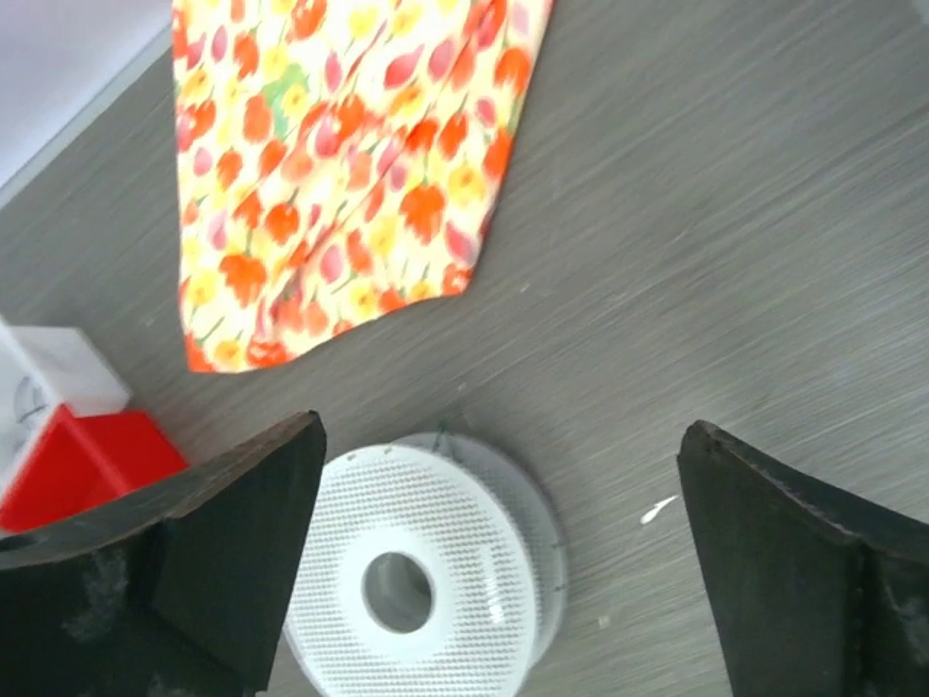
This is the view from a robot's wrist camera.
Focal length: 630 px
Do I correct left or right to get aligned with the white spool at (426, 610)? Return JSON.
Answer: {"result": "left"}
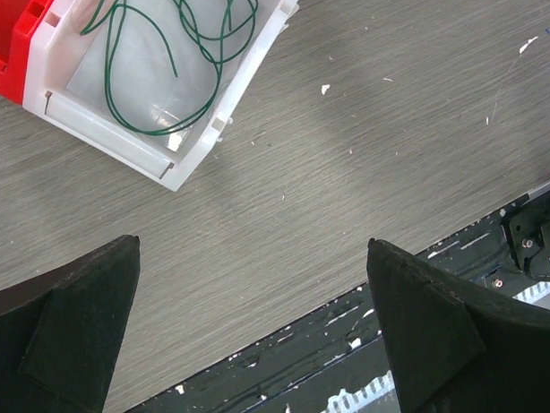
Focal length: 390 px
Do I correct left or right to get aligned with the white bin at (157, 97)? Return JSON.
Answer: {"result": "left"}
